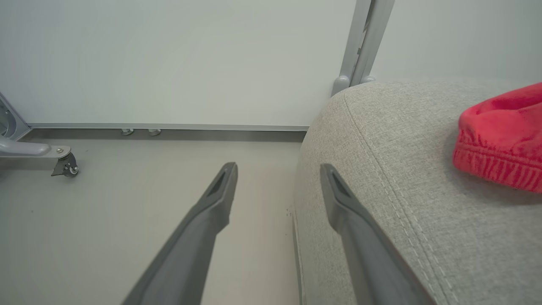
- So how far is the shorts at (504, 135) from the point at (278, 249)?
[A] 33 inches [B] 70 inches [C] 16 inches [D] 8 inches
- C
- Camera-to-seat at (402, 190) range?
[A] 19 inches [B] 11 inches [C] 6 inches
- C
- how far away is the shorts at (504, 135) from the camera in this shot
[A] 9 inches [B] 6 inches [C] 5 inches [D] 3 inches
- C
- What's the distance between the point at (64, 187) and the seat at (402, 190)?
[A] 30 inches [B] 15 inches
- A
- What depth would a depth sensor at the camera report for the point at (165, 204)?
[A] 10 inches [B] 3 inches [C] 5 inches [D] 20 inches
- D
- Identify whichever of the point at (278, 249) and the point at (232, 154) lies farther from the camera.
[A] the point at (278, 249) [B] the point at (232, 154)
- B
